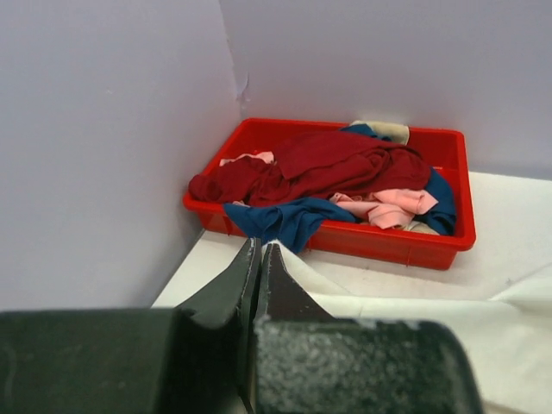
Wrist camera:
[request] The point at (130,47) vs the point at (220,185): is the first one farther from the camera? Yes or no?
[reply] No
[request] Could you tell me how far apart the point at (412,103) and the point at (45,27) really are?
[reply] About 21.8 inches
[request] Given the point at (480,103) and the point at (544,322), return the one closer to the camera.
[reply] The point at (544,322)
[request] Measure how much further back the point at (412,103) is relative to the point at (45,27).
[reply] About 11.3 inches
